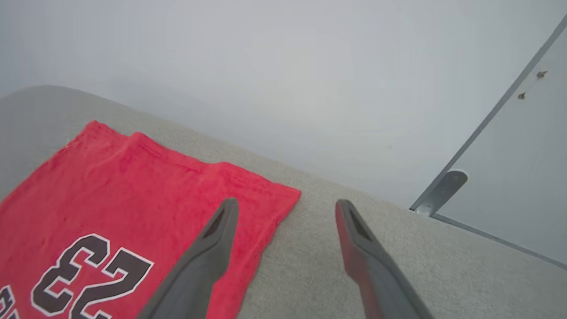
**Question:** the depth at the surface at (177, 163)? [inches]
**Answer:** 13.3

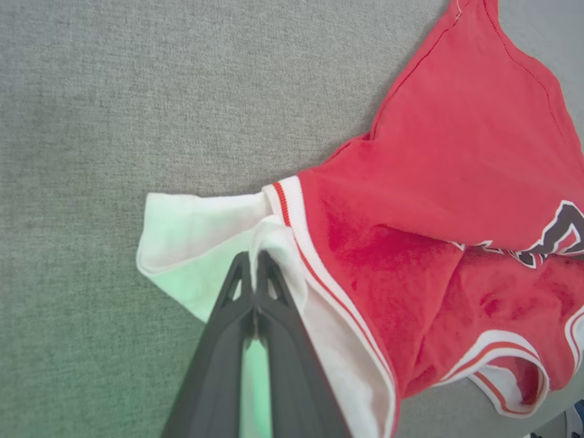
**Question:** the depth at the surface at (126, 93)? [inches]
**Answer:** 4.5

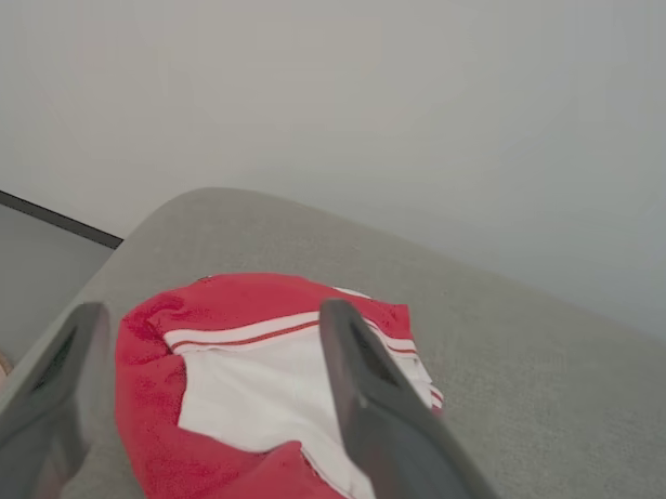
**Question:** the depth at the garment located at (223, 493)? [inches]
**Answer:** 9.6

